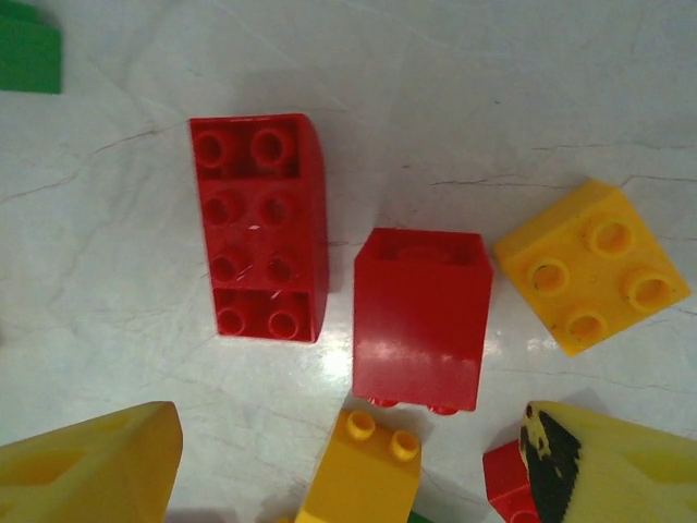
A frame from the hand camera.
Need to move the gripper toward the oblong red brick at (258, 227) — which way sideways should it go?
[A] left [B] right
Answer:
[A] left
From the camera's view, to reach the square yellow brick at (592, 266), which way must the oblong red brick at (258, 227) travel horizontally?
[A] right [B] left
Answer:
[A] right
